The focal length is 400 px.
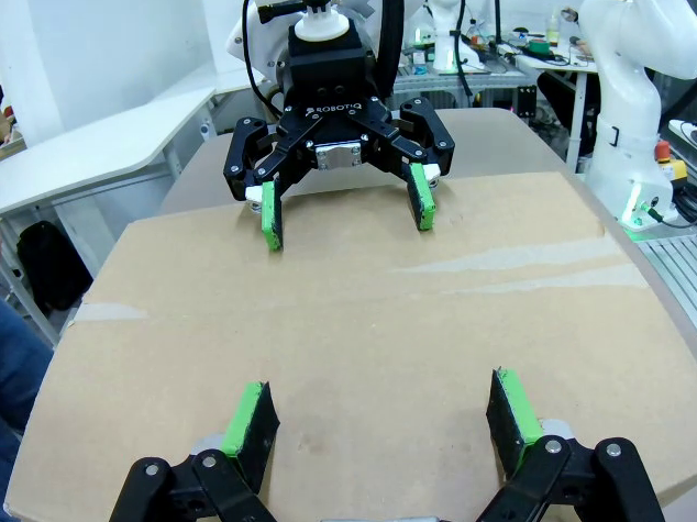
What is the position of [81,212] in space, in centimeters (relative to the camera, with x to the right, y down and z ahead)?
(-113.1, -20.9, 142.8)

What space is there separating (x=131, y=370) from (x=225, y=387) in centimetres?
5.6

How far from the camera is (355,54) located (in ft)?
0.777

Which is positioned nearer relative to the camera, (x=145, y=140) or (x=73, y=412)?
(x=73, y=412)

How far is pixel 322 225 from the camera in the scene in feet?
0.834

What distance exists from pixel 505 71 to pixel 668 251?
1.183 m

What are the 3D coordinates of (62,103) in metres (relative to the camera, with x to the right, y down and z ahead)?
(-1.223, -0.676, 1.304)

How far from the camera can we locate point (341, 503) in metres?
0.120

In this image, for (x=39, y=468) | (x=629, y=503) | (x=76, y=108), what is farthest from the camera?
(x=76, y=108)

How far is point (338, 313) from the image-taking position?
7.63 inches

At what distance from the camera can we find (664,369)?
13.3 cm

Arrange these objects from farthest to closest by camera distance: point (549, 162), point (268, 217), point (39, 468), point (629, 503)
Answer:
point (549, 162) > point (268, 217) > point (39, 468) > point (629, 503)

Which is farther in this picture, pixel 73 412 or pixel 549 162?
pixel 549 162

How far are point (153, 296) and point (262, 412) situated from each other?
0.430 ft

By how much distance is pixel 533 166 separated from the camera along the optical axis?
49.8cm

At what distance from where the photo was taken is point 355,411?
0.491 ft

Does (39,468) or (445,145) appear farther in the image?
(445,145)

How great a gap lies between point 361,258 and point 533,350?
0.351ft

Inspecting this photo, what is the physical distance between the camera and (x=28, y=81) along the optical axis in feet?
3.833

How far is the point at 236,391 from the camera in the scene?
162 millimetres

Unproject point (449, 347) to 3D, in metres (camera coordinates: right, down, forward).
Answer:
(0.044, 0.038, 0.169)

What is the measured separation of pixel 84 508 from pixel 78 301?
6.911ft

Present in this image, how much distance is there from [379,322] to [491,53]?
75.59 inches
